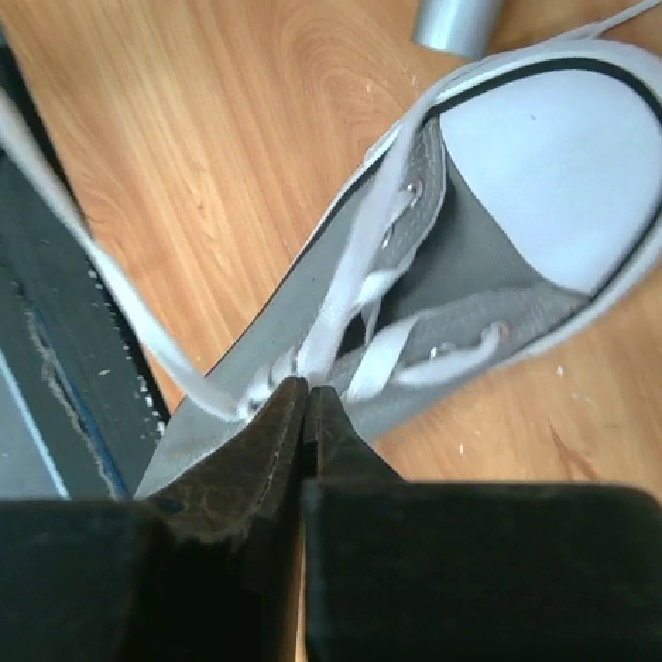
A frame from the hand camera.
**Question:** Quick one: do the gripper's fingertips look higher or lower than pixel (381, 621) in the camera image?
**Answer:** The gripper's fingertips are higher in the camera image.

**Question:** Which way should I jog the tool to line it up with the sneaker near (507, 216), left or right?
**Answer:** My answer: right.

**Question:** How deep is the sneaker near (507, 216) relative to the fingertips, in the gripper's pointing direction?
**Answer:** 2.1in in the pointing direction.

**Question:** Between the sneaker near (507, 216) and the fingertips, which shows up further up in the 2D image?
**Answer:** The sneaker near (507, 216) is further up in the 2D image.

